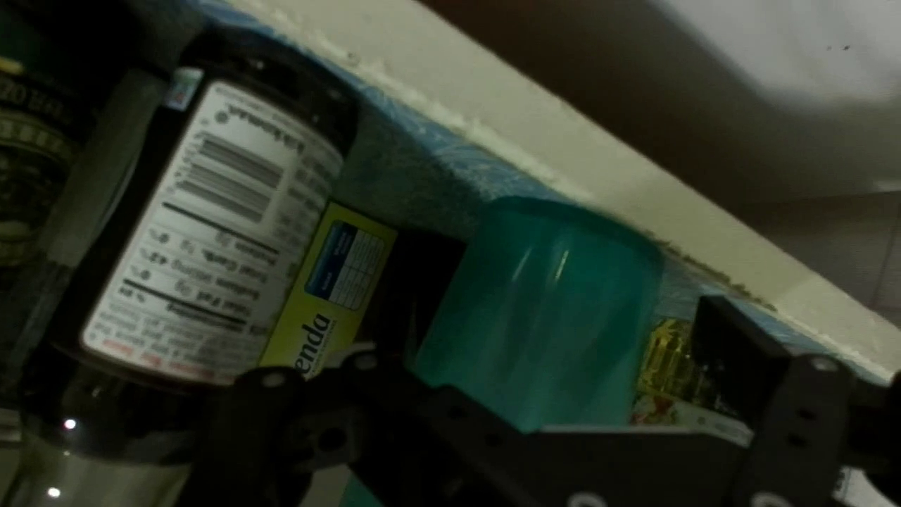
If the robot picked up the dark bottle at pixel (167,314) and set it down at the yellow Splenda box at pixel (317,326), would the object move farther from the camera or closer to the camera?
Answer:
Farther
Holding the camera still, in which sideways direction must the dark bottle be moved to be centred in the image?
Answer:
Right
